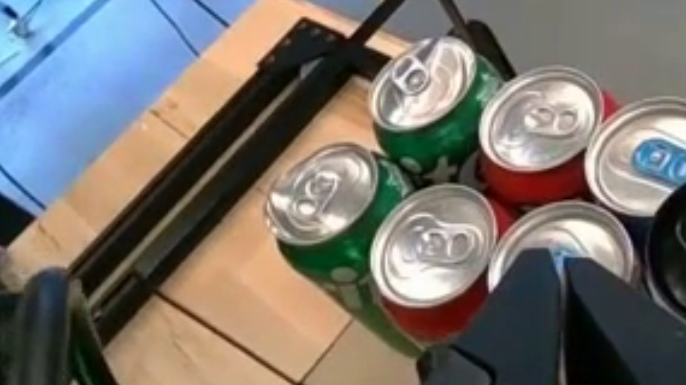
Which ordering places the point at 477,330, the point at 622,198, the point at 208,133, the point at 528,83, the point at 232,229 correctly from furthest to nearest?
the point at 208,133
the point at 232,229
the point at 528,83
the point at 622,198
the point at 477,330

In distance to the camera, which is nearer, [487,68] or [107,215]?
[487,68]

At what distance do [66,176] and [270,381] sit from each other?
191.6 centimetres

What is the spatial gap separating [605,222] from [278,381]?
0.315m

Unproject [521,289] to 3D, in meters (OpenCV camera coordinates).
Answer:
(0.021, 0.011, 0.089)

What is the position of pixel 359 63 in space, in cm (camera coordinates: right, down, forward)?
(1.6, -10.6, 64.2)

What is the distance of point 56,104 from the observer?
256.9 centimetres

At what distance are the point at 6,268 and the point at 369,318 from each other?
0.453m

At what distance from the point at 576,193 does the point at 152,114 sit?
0.535m

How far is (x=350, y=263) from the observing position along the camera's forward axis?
34.2cm

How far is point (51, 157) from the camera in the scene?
2.398 metres

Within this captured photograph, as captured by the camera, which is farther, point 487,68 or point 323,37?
point 323,37

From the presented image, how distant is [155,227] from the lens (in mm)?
659

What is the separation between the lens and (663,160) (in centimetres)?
26.2

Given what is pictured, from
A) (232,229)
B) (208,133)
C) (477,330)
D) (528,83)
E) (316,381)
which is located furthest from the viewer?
(208,133)

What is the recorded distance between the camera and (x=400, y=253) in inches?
12.37

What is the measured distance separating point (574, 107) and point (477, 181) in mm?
62

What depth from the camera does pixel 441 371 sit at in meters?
0.071

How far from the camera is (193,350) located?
57.6cm

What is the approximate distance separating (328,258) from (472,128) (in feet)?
0.279

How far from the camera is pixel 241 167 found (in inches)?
25.39

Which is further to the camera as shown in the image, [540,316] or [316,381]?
[316,381]

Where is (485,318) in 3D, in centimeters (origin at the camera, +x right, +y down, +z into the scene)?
(1.5, 1.3, 8.1)
